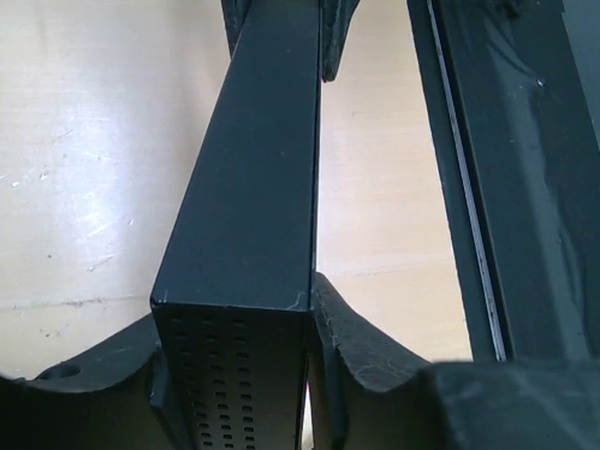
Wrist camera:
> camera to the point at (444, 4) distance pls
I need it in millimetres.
Approximately 398 millimetres.
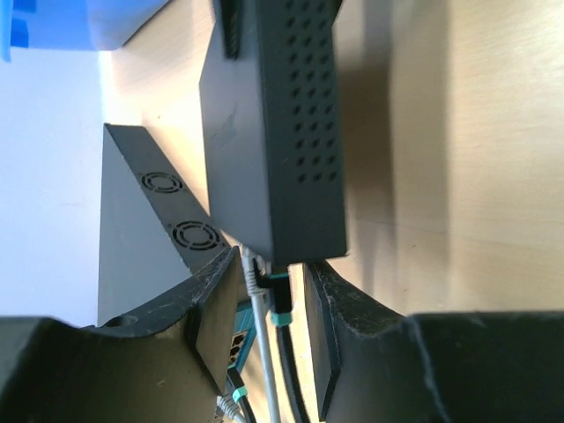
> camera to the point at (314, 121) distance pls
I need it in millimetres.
Approximately 104 millimetres.
